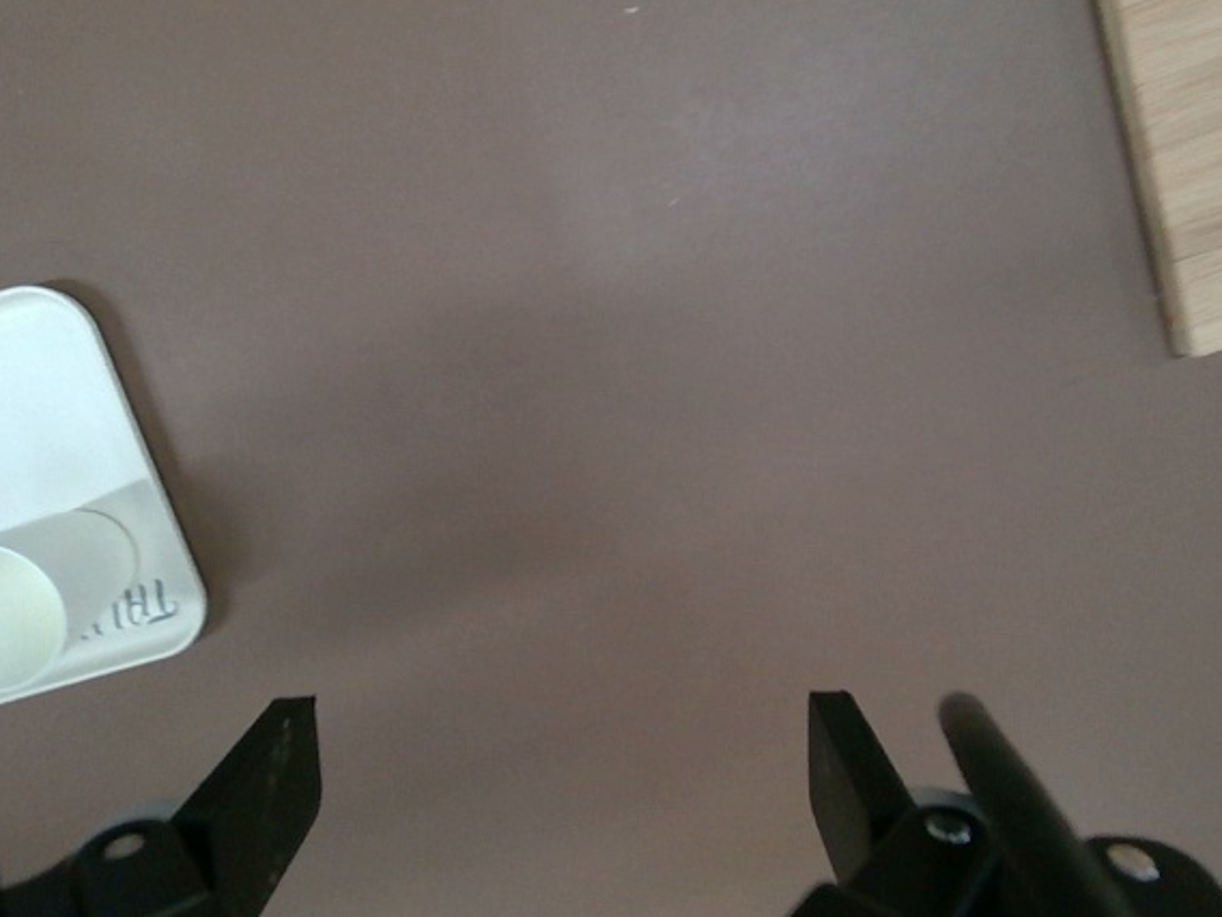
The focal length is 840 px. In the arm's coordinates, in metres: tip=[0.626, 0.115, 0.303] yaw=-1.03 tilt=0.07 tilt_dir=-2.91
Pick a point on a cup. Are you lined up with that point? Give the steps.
Cup: pixel (13, 595)
Going straight down, the gripper lands at: (604, 411)
Offset right in the image ≈ -0.302 m
Offset up in the image ≈ -0.079 m
Image right, in the arm's axes = (cos(yaw), sin(yaw)) = (cos(-1.03), sin(-1.03)) = (0.515, -0.857)
Image up, in the arm's axes = (-sin(yaw), cos(yaw)) = (0.857, 0.515)
Move = offset right * image right + offset up * image up = -0.302 * (0.515, -0.857) + (-0.079) * (0.857, 0.515) = (-0.223, 0.218) m
Goal = tip + move = (0.626, 0.115) + (-0.223, 0.218) = (0.403, 0.333) m
Distance to move = sqrt((-0.223)^2 + 0.218^2) = 0.312 m
Lined up (within 0.02 m)? 0.312 >= 0.02, so no
